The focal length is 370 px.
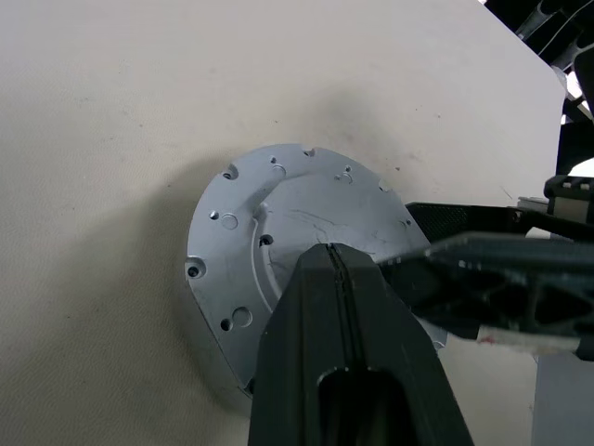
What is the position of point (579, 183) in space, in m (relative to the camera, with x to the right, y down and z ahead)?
(0.103, -0.015, 0.132)

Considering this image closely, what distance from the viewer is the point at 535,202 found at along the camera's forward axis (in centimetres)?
14.7

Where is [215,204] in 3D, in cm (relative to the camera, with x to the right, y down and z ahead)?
(-2.3, -0.6, 10.5)

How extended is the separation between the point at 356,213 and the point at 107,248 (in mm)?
81

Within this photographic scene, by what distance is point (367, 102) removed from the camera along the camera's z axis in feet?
0.678

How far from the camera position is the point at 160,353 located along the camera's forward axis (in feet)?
0.354

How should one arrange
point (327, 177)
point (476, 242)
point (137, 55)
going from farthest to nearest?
point (137, 55), point (327, 177), point (476, 242)

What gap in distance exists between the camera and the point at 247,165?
117 mm

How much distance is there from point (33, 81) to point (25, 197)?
0.154ft

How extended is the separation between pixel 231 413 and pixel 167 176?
8.3cm

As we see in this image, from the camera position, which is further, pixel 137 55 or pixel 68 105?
pixel 137 55

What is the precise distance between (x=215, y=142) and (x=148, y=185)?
0.114ft

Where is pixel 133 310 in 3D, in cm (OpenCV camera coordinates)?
(-4.9, 2.6, 11.0)

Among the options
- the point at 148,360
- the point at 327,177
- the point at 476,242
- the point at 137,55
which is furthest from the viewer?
the point at 137,55

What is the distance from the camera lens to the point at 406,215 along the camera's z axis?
134 millimetres

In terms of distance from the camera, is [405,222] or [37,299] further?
[405,222]

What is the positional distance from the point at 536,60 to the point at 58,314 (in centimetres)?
44.6

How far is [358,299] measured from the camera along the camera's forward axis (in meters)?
0.066

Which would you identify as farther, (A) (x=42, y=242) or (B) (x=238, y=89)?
(B) (x=238, y=89)

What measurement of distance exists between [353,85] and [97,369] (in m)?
0.183

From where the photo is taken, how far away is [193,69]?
0.536 feet

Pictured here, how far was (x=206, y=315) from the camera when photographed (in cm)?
9.0

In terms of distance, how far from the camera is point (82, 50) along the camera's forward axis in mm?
142
